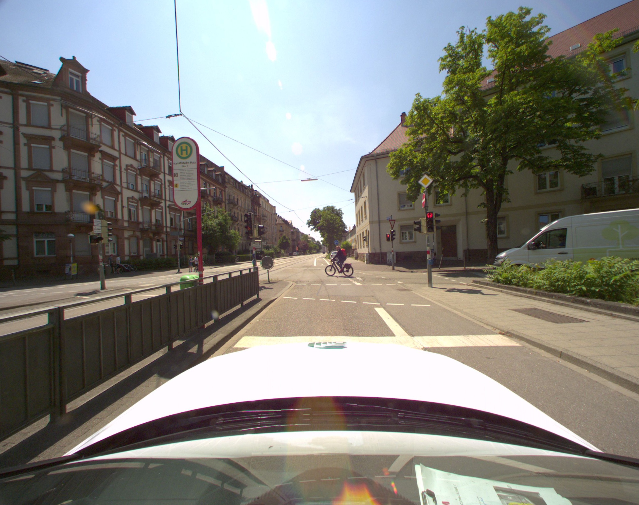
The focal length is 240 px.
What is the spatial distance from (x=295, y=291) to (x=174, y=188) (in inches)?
231

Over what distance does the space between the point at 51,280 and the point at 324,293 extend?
23201 millimetres

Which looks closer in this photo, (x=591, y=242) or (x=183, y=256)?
(x=591, y=242)

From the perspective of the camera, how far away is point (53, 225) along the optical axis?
20493 millimetres

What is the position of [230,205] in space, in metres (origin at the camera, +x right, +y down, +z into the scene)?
(-20.28, -9.78, 52.00)

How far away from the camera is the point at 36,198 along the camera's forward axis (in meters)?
20.2

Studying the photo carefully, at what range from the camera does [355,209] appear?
35.1m

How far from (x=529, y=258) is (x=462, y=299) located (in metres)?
4.68

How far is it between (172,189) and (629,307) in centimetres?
906

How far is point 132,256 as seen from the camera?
87.2ft

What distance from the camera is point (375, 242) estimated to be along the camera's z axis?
23.1 meters

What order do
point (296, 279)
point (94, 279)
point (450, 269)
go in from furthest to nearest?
point (94, 279)
point (450, 269)
point (296, 279)

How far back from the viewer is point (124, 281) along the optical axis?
15.6 m

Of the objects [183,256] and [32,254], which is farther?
[183,256]

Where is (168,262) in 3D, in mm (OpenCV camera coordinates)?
(-17890, 1278, 27421)

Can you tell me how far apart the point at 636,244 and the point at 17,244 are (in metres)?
37.2

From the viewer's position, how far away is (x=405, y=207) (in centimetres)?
2217

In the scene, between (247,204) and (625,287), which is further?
(247,204)

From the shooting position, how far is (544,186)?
56.7 ft

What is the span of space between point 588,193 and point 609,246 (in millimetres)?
10731

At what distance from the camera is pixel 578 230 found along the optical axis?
331 inches

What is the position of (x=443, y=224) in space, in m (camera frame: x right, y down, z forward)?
(10.57, -2.29, 21.10)

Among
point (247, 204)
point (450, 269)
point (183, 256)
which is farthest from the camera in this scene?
point (247, 204)
